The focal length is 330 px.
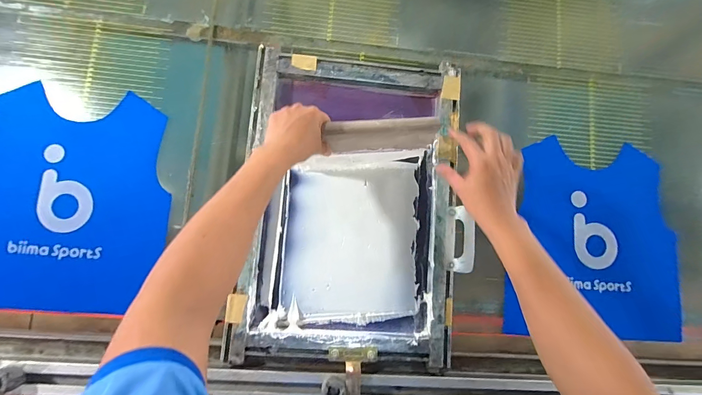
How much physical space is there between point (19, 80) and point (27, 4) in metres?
0.164

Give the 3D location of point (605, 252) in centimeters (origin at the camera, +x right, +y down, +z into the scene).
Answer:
(52.4, 11.4, 68.6)

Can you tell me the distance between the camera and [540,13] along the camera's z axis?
0.748 metres

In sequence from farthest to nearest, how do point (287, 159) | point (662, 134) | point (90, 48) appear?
point (662, 134) > point (90, 48) > point (287, 159)

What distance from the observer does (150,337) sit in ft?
0.840

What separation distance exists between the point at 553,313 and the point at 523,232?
106mm

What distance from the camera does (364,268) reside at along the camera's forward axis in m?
0.638

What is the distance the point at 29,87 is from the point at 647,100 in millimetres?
1251

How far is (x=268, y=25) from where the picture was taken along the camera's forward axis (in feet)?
2.252

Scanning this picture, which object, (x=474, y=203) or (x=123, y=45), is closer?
(x=474, y=203)

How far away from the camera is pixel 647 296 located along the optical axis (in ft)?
2.225

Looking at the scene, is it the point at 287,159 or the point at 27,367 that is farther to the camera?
the point at 27,367

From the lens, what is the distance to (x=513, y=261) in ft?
1.440

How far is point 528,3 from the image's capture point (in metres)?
0.750

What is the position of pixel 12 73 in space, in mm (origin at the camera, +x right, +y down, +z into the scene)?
(-636, -233, 626)

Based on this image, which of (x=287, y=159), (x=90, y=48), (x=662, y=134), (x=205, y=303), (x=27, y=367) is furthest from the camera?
(x=662, y=134)

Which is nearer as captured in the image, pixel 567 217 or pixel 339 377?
pixel 339 377

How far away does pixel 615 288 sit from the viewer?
0.676 meters

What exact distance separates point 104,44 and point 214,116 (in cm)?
25.7

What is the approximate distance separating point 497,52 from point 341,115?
382 millimetres

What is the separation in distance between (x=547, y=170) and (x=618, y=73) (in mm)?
287

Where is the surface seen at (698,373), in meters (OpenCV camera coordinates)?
(0.726, 0.368, 0.695)

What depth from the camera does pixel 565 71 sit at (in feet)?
2.398
